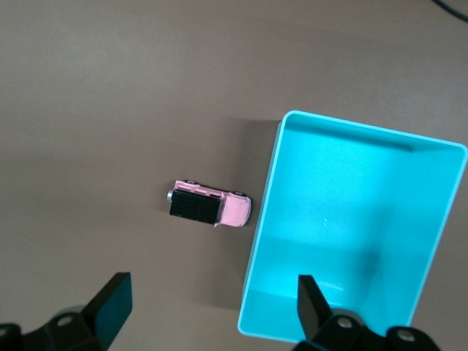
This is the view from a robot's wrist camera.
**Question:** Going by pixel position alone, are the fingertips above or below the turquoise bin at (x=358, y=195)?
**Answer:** below

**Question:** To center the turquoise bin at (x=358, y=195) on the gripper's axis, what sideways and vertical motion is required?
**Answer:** 193 mm to the right / 3 mm up

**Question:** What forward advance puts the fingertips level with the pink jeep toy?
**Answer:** 229 mm

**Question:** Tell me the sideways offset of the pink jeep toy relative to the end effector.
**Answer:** 42 mm to the left

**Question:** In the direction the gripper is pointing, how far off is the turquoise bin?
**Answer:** 250 mm

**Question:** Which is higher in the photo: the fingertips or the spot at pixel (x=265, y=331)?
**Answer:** the fingertips

